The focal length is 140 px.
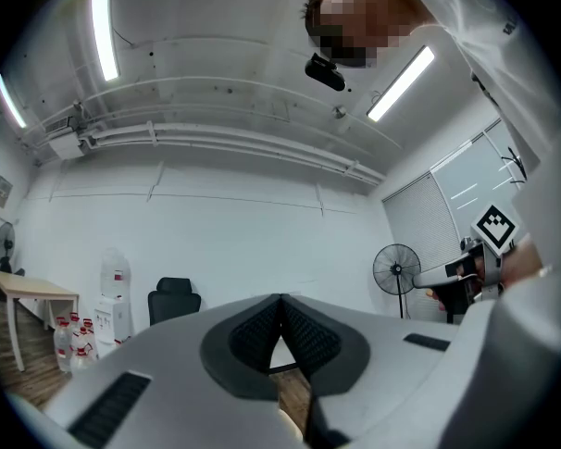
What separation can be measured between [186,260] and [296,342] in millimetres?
1647

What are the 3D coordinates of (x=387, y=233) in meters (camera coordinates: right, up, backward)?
(2.068, -0.173, -2.331)

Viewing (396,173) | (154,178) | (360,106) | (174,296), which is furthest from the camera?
(396,173)

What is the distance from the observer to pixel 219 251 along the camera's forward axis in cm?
148.5

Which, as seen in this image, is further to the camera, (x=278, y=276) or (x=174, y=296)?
(x=278, y=276)

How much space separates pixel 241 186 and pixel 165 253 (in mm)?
1283

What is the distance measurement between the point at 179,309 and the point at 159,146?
2455 millimetres

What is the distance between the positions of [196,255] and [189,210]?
576 mm

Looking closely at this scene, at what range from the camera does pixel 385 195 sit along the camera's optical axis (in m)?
2.394

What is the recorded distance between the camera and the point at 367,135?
2446mm

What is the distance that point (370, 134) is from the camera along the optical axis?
95.15 inches

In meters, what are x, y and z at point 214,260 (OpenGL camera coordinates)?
(-0.731, -0.400, -1.428)

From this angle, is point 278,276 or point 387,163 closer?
point 278,276

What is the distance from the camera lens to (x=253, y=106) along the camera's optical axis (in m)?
1.951

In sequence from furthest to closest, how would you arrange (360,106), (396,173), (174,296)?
(396,173) > (360,106) > (174,296)

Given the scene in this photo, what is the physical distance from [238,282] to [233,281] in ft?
0.170

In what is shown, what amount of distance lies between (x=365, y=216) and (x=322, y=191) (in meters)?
1.058

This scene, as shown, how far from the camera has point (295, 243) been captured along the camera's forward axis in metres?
1.836

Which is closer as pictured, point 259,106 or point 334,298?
point 334,298

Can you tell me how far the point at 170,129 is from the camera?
3.997 feet

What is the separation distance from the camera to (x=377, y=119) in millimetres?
1384

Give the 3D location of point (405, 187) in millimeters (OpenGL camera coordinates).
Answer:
(2255, 673, -1990)

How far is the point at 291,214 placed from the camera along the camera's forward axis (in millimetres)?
1981
